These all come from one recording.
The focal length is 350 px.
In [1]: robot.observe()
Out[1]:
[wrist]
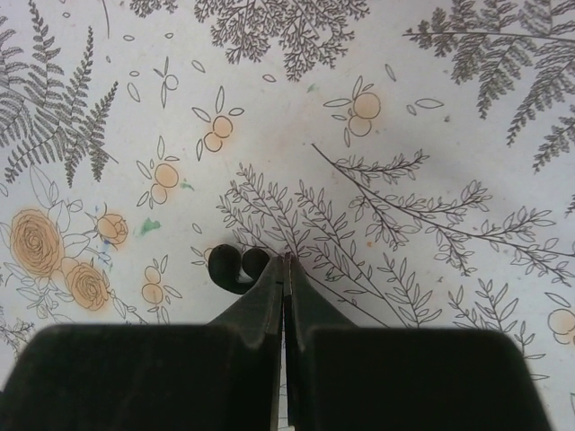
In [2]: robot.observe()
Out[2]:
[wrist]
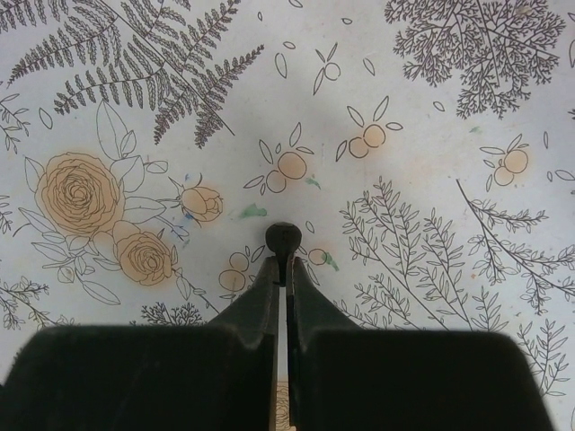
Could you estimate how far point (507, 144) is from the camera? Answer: about 14.6cm
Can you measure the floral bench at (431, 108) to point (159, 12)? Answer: about 11.7cm
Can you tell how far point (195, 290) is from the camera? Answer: about 16.9cm
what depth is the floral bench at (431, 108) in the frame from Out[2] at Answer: about 14.4cm
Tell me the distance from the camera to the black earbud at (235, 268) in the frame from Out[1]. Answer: about 15.7cm
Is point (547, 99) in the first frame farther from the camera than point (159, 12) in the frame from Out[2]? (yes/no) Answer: no
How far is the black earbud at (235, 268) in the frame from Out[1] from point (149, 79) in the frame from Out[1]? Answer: about 9.3cm
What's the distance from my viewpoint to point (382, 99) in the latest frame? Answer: about 14.4cm
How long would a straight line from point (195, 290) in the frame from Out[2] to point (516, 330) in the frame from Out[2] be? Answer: about 15.5cm
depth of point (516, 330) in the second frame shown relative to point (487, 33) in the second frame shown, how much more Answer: about 3.0cm
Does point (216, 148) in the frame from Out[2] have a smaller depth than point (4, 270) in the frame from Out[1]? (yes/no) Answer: yes
